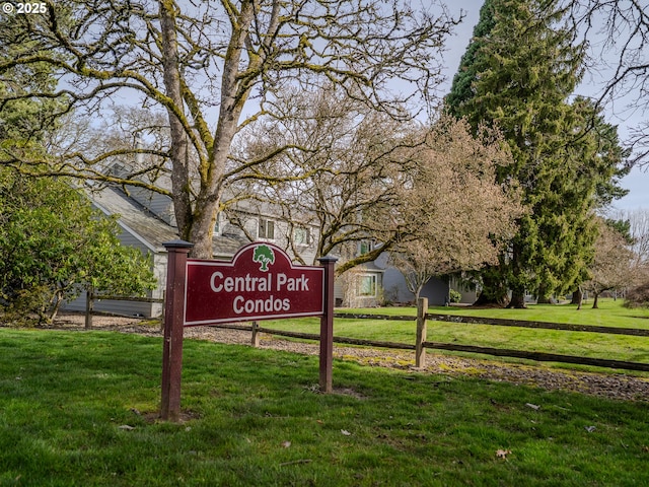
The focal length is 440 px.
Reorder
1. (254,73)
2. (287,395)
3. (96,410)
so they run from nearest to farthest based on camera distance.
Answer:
(96,410) < (287,395) < (254,73)

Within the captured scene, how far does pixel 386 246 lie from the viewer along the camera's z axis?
14086 millimetres

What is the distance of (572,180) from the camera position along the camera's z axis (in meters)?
27.3

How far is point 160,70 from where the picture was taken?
1184cm

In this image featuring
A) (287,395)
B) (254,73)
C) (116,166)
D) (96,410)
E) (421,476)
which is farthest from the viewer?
(116,166)

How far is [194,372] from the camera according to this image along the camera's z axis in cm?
688

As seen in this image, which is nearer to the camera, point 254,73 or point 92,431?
point 92,431

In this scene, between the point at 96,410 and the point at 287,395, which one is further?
the point at 287,395

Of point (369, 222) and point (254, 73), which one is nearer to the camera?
point (254, 73)

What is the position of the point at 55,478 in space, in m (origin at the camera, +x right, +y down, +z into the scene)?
(-1.87, 1.63, 3.09)

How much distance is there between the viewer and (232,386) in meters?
6.08

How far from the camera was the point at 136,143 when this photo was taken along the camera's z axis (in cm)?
1477

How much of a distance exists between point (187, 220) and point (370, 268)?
21.6 m

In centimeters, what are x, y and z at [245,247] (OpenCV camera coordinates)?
(-94, 4, 530)

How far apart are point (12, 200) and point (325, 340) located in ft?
42.6

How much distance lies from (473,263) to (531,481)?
15.2 meters

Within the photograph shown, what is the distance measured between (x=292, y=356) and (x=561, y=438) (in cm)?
530

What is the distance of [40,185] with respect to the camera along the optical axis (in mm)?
13883

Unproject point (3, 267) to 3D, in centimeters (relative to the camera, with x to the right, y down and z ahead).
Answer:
(-914, 68, 1266)

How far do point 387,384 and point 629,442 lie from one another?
3.06 meters

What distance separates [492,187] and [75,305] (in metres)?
19.7

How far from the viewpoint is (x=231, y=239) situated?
2473cm

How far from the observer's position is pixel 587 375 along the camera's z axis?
8.70m
